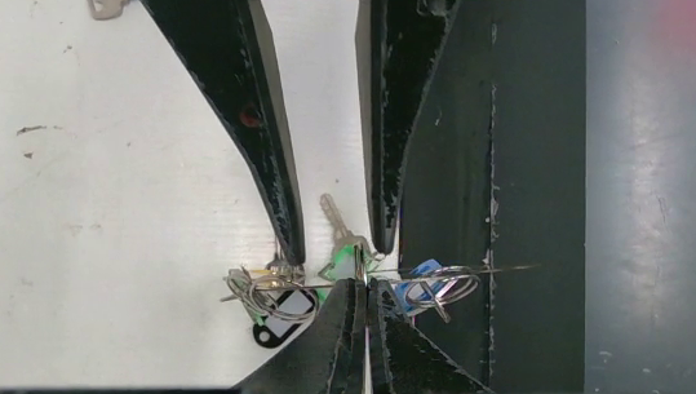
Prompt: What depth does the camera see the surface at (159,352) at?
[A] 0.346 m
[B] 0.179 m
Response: A

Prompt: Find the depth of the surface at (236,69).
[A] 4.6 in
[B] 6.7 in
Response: A

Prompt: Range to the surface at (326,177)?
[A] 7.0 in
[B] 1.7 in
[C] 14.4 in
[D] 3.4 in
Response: C

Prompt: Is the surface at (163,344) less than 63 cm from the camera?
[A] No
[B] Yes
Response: B

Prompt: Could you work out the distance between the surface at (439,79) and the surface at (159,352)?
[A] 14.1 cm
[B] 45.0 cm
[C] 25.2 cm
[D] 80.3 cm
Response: C

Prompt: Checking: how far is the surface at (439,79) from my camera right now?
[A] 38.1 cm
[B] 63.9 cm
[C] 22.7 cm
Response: A

